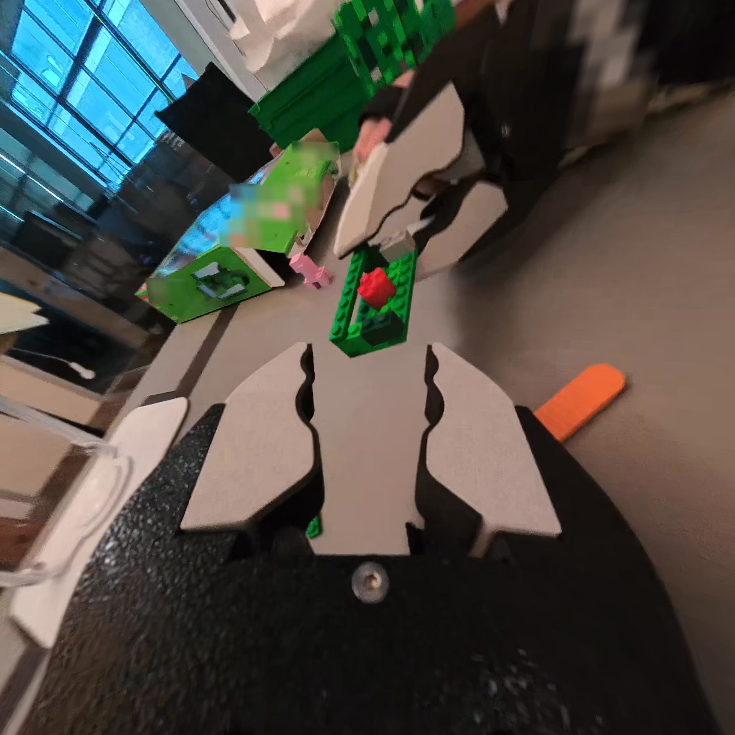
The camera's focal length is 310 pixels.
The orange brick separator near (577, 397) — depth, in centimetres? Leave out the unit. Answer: 13.8
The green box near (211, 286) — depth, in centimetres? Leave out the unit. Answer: 42.4
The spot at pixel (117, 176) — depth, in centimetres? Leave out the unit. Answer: 429.6
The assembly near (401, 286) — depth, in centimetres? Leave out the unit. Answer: 14.7
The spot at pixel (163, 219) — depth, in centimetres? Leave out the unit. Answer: 319.7
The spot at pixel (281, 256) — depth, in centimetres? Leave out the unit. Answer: 39.1
